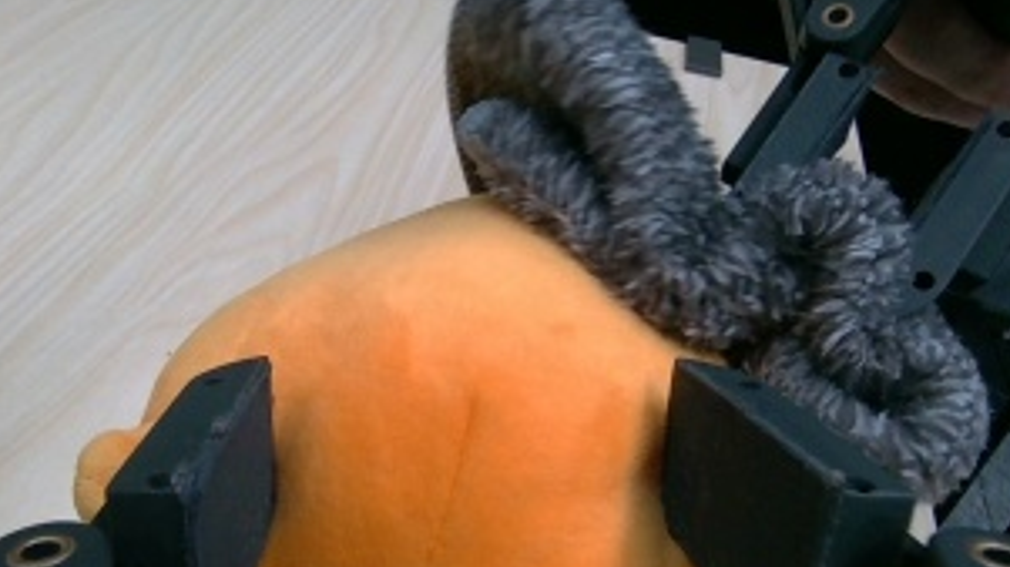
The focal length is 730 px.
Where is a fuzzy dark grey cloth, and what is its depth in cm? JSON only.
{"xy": [760, 270], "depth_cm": 10.6}
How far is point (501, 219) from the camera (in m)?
0.112
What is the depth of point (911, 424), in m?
0.101
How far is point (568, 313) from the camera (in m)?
0.094
